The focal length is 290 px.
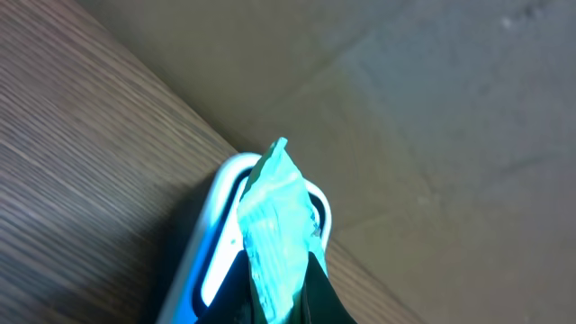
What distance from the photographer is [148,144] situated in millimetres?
219

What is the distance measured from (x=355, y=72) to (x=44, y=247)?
21.8cm

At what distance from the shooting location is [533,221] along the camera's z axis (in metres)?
0.233

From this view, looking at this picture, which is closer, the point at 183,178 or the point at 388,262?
the point at 183,178

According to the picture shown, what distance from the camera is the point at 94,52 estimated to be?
0.221 m

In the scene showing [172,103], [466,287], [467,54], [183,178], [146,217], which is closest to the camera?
[467,54]

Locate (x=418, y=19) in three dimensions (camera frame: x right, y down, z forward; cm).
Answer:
(8.0, -8.5, 17.3)

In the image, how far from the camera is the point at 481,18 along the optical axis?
0.531 ft

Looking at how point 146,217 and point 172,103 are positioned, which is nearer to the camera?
point 146,217

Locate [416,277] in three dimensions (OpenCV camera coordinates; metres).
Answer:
(0.151, 0.135, 0.335)

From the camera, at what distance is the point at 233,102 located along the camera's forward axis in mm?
267

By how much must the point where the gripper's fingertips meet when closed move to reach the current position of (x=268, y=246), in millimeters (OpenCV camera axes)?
(-4, -14, -22)

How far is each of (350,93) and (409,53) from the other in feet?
0.159

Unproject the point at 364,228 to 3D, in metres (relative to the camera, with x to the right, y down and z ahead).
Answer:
(0.085, 0.072, 0.313)

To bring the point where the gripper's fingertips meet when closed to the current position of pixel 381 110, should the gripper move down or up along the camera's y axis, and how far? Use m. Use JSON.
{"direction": "up", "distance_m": 0.073}

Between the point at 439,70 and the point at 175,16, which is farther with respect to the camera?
the point at 175,16

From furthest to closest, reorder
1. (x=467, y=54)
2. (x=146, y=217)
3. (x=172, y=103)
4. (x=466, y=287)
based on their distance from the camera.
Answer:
(x=466, y=287), (x=172, y=103), (x=146, y=217), (x=467, y=54)

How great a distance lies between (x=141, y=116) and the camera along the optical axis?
225mm

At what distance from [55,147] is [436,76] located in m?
0.247

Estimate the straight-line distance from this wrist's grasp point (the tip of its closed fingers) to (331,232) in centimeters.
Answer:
23.0

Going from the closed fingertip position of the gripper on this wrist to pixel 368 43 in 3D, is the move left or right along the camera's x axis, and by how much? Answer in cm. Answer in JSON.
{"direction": "right", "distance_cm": 5.5}

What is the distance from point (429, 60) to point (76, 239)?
24.1cm

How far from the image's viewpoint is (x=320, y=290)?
6.8 centimetres

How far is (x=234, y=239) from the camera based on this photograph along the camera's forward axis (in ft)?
0.492

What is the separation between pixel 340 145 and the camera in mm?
255

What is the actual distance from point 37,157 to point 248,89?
15.3cm

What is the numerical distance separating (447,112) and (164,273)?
22.1 cm
